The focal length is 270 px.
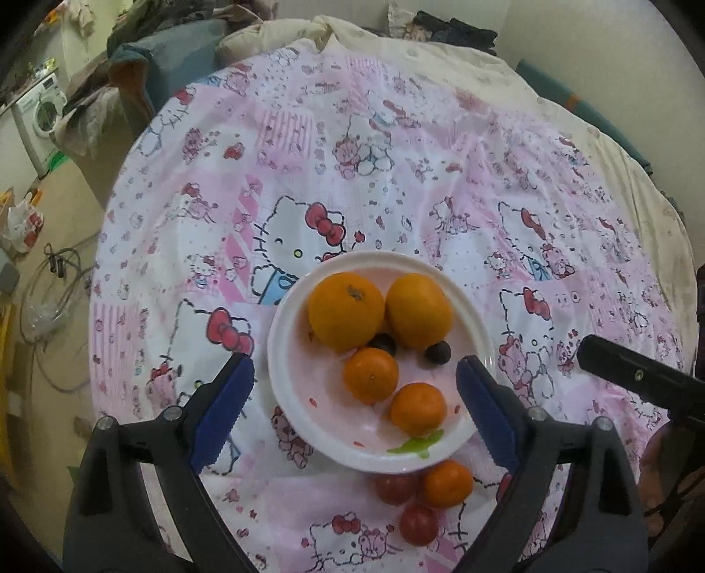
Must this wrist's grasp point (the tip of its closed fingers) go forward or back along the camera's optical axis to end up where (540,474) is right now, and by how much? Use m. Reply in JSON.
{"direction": "back", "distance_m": 0.089}

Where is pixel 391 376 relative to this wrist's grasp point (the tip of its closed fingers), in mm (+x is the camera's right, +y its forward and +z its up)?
(28, 64, -35)

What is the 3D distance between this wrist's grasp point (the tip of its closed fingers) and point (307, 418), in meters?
0.09

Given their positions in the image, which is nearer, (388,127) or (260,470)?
(260,470)

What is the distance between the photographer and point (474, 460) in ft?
0.62

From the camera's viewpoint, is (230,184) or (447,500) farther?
(230,184)

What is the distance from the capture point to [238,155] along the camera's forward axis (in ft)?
0.97

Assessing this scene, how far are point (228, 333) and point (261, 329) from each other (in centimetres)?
2.9

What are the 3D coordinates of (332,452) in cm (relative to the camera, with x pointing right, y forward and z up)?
(-1.5, 16.1, -11.8)

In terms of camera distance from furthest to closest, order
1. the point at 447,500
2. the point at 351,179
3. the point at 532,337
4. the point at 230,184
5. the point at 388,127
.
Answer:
the point at 388,127, the point at 351,179, the point at 230,184, the point at 532,337, the point at 447,500

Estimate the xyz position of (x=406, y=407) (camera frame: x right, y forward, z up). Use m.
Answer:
(0.039, 0.185, -0.093)

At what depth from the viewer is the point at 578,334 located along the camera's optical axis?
0.866ft

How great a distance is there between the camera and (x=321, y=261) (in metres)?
0.27

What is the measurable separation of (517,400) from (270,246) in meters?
0.24

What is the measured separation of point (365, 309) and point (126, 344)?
23.6cm

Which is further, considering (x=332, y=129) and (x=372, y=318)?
(x=332, y=129)

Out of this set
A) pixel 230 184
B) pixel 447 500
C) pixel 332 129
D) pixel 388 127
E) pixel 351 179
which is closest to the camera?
pixel 447 500

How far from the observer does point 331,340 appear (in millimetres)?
206

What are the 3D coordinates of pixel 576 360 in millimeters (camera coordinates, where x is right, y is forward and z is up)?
(286, 251, -100)

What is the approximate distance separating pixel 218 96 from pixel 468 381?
43.6cm

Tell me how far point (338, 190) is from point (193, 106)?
0.24 meters

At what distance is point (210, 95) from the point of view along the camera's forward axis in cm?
27.9

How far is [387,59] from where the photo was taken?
54.4 cm

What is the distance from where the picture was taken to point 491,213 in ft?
1.14

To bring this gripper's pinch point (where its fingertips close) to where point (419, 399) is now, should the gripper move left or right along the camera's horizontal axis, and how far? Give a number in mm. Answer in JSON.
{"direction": "right", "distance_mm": 49}

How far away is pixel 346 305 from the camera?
0.649 feet

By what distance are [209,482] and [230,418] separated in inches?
4.94
